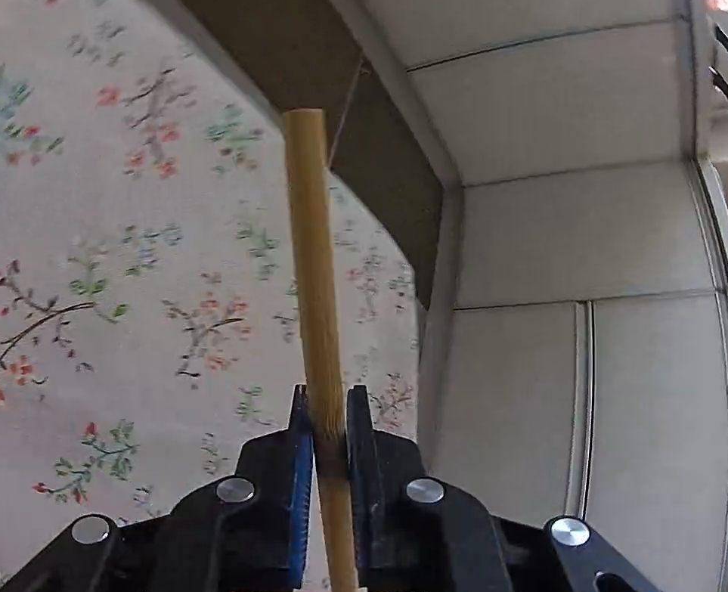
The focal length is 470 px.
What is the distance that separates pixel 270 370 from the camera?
288 millimetres

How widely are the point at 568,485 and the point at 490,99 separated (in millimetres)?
855

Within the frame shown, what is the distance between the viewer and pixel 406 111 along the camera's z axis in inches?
43.67

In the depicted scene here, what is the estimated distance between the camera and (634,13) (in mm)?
690

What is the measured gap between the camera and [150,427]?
0.693ft

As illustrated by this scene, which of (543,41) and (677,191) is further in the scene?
(677,191)

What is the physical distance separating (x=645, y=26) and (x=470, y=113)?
487 mm

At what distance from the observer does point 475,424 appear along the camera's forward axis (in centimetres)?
94.1

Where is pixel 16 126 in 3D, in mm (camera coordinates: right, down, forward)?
(-149, -73, 150)

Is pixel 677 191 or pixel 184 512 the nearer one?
pixel 184 512

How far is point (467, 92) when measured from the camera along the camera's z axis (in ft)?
3.292

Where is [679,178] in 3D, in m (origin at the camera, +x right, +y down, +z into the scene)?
(0.798, -0.288, 0.947)

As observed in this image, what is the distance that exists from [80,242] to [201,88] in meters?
0.115

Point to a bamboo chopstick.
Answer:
(308, 246)

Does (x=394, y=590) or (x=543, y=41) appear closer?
(x=394, y=590)

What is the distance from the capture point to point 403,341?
1.408 ft

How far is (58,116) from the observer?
0.549 feet

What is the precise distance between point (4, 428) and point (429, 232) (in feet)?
3.763
